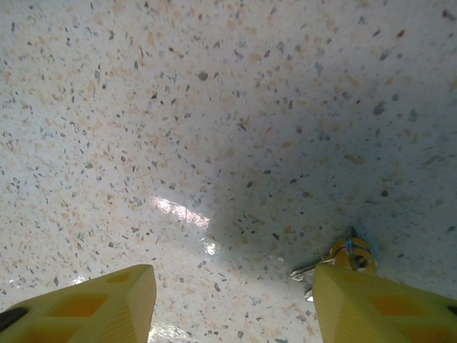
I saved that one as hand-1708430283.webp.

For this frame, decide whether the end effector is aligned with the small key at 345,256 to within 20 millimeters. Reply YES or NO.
NO
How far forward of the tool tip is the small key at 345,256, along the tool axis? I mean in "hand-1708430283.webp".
Along the gripper's pointing direction, the small key at 345,256 lies ahead of the fingertips by 7 millimeters.
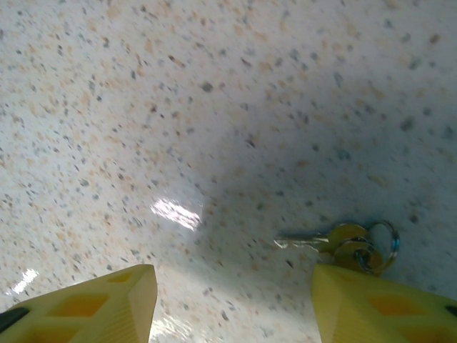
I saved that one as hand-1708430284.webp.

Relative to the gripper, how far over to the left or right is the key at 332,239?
The arm's lateral step to align the jaws with the key at 332,239 is 32 millimeters to the right.
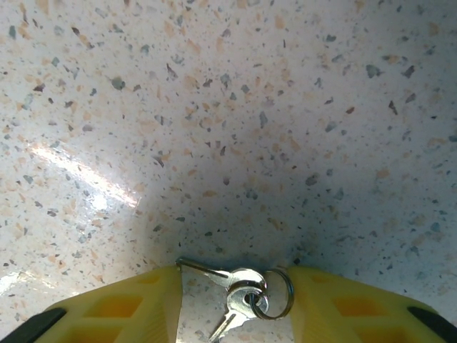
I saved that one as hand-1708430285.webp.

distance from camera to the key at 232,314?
The z-distance from the camera to the key at 232,314 is 95 millimeters.
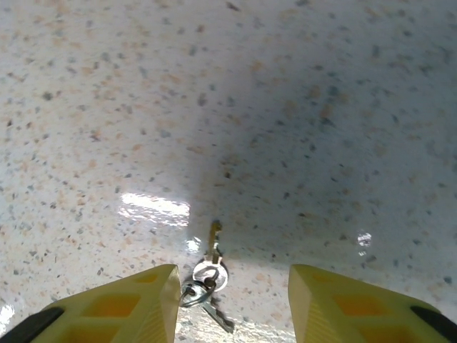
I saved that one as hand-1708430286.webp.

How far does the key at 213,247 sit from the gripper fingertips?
The gap from the gripper tips to the key at 213,247 is around 19 millimeters.
